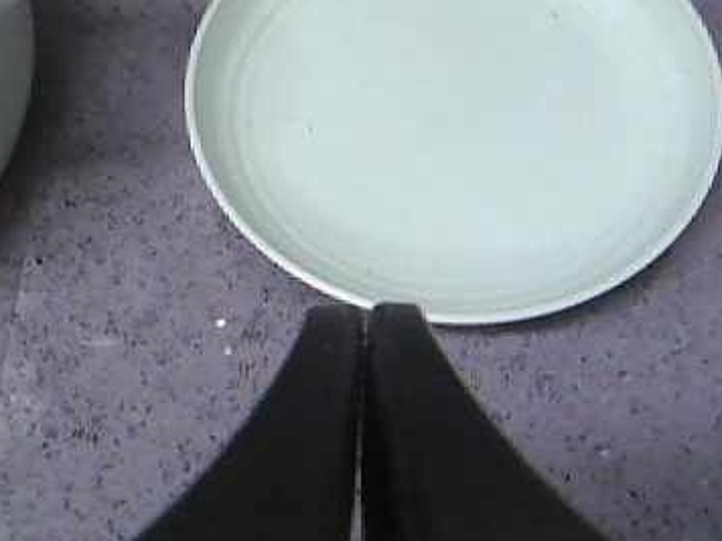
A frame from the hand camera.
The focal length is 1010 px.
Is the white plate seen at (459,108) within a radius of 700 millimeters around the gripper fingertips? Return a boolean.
true
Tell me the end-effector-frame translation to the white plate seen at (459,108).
right: 38 millimeters; down: 61 millimeters; forward: 265 millimeters
